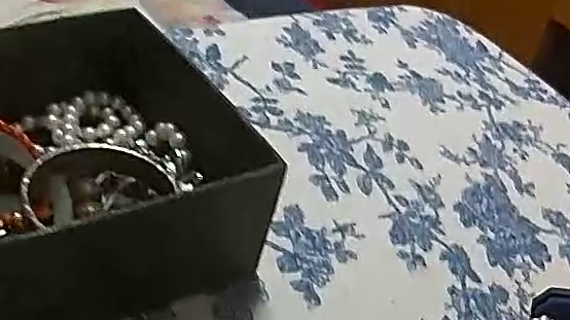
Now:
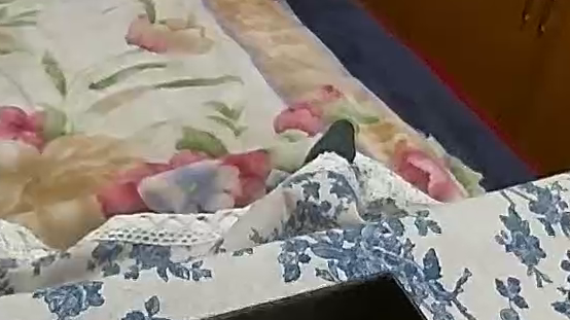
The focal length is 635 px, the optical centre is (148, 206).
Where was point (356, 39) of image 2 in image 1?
out of view
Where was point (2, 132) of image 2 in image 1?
out of view
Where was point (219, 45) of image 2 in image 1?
out of view
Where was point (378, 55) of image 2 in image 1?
out of view
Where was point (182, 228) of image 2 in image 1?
hidden
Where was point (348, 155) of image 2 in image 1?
hidden
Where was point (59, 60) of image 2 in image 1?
out of view
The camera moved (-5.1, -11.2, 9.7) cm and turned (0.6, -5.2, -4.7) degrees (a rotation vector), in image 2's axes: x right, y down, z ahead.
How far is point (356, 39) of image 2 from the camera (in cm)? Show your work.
Match in image 1: out of view, so can't triangulate
Depth ≈ 106.6 cm
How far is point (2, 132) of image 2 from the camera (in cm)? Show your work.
Match in image 1: out of view, so can't triangulate
Depth ≈ 78.6 cm
